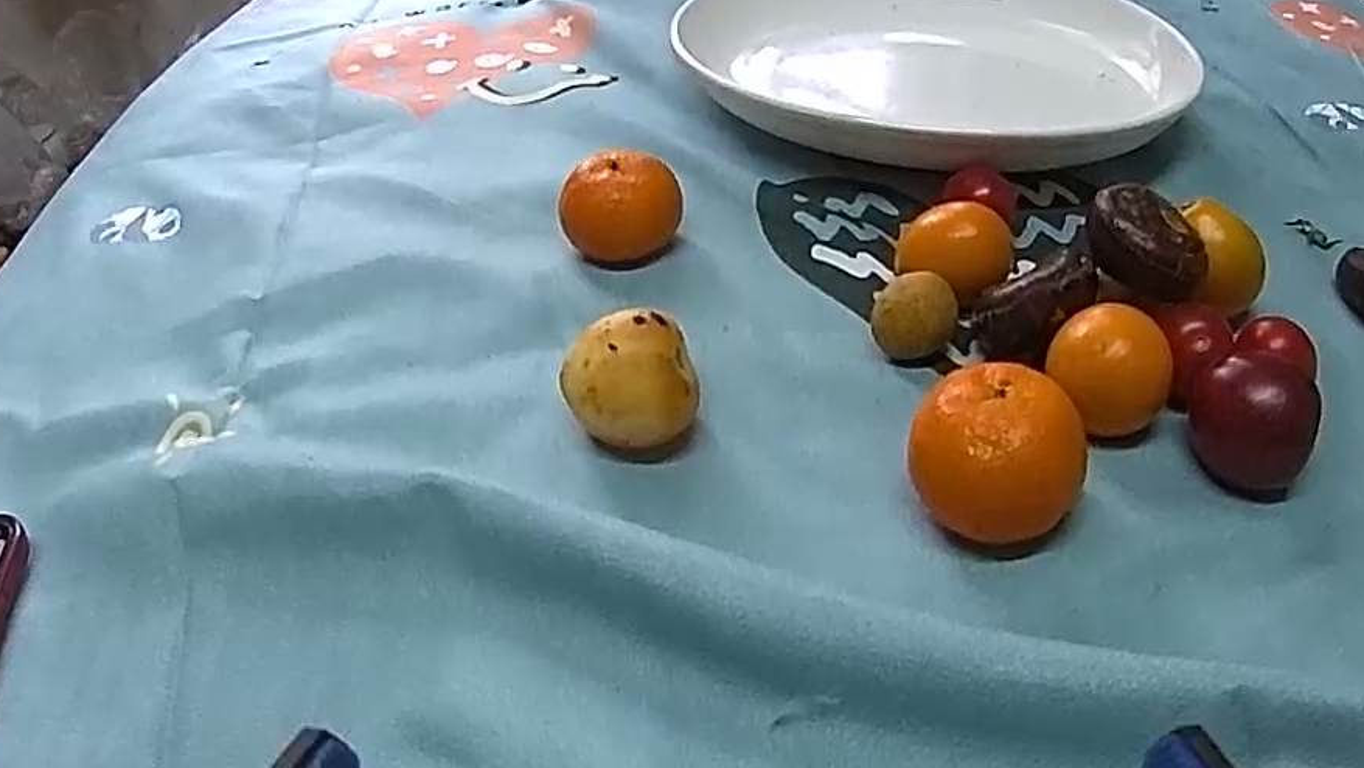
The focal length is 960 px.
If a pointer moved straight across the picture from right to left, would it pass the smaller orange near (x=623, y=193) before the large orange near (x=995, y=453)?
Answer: no
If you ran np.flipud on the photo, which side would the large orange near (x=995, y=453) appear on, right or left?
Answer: right
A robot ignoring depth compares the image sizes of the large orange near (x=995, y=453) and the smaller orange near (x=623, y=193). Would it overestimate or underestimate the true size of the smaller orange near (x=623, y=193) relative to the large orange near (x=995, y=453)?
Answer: underestimate
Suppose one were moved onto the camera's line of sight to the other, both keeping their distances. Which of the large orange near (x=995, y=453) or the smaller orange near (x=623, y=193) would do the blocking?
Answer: the large orange
